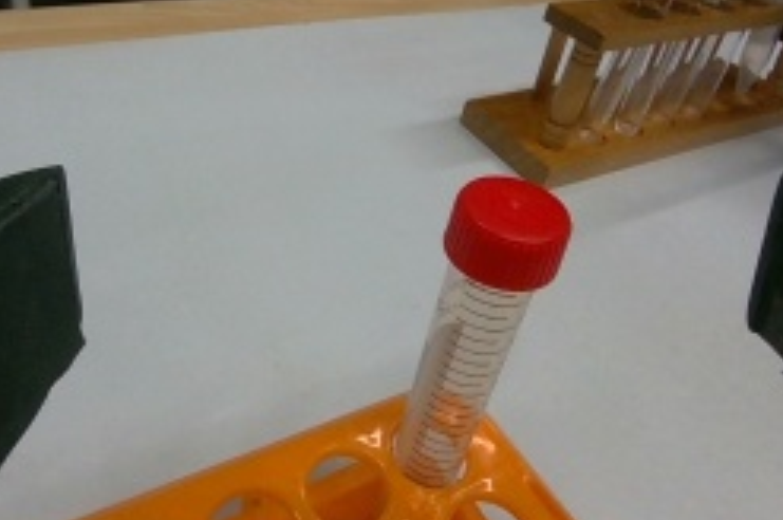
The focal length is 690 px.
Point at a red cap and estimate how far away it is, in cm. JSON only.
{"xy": [508, 226], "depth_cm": 11.7}
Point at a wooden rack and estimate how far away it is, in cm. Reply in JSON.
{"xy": [524, 122], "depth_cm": 36.5}
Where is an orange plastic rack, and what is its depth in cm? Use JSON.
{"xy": [318, 493], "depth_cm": 14.9}
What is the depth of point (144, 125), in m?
0.334
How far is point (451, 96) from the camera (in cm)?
40.9
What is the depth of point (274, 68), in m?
0.404
